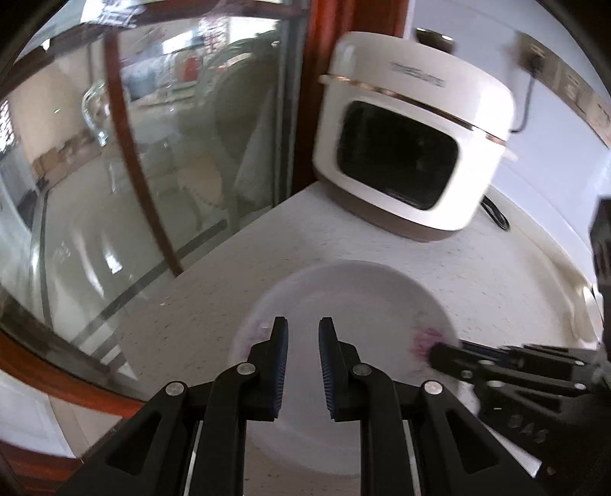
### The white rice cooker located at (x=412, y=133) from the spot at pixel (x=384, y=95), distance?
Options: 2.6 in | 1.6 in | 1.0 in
1.6 in

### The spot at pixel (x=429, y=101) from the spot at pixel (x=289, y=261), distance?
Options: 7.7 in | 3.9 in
7.7 in

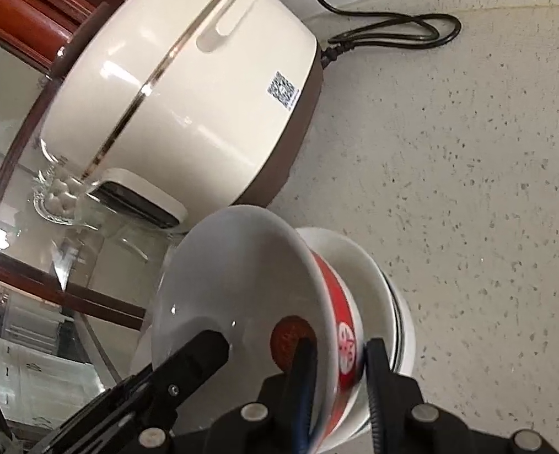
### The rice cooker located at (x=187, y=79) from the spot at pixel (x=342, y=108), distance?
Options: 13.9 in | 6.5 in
6.5 in

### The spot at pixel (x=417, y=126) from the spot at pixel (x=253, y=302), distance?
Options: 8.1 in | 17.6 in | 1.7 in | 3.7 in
8.1 in

